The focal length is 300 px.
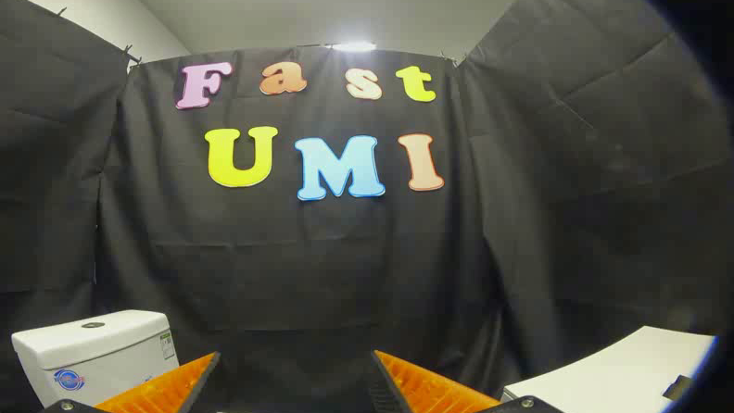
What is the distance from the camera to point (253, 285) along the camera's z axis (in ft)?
3.270

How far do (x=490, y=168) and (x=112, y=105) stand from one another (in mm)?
1837

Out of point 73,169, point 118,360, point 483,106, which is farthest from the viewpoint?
point 483,106

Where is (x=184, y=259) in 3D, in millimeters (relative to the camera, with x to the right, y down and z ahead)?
(-671, 223, 966)

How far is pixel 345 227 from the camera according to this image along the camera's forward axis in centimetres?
112.4

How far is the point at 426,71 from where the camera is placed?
1.542m

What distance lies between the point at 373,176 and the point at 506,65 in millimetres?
901

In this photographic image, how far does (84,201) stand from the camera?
851 mm

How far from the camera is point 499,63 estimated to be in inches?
47.24

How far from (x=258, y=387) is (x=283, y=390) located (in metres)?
0.098

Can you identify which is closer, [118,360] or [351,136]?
[118,360]

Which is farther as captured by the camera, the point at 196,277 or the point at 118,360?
the point at 196,277

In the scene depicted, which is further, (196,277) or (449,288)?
(449,288)

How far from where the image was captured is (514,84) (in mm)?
1122

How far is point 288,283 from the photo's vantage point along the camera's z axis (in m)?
1.022

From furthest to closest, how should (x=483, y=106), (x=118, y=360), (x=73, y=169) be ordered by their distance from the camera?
(x=483, y=106)
(x=73, y=169)
(x=118, y=360)

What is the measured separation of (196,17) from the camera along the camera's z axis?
6.693 ft

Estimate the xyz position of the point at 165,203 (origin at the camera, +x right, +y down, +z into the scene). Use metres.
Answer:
(-0.792, -0.030, 1.017)

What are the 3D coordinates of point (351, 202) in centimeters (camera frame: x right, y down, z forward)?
(-5.7, -1.9, 116.1)

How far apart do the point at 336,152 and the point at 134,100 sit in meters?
1.092

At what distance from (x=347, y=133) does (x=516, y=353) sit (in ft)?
3.936

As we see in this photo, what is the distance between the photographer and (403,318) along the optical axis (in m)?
1.063

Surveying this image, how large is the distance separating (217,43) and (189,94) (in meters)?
1.971
